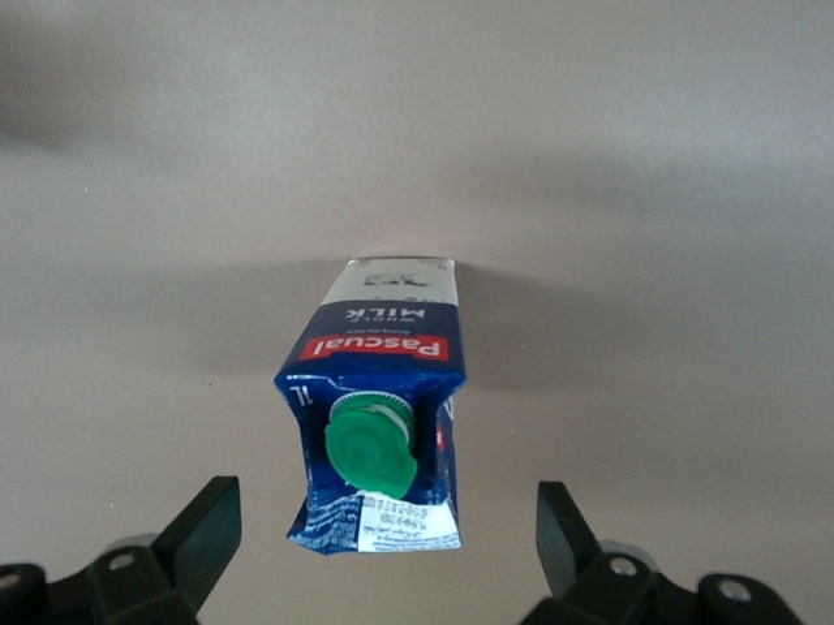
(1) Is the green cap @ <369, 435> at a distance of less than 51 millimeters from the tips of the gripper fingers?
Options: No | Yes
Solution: Yes
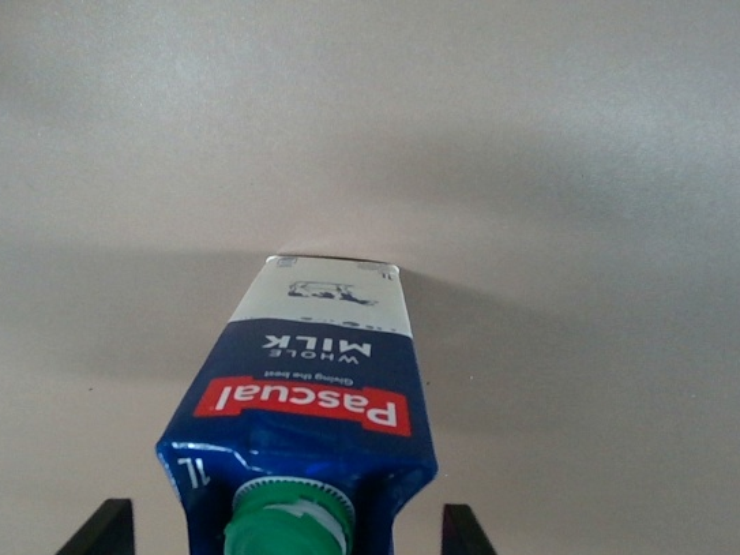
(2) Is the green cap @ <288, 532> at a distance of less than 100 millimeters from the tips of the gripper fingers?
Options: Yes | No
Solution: Yes
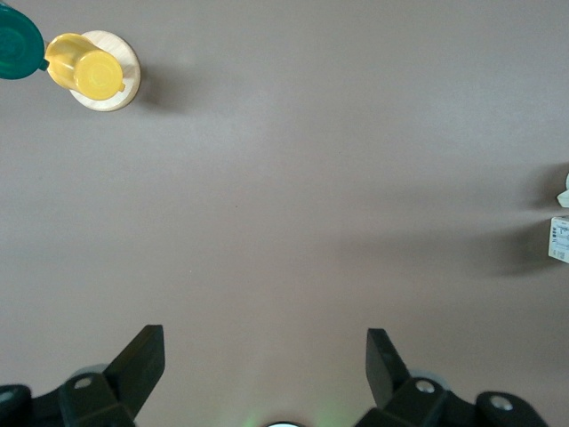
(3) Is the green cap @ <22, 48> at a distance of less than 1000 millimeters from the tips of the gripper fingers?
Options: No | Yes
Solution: Yes
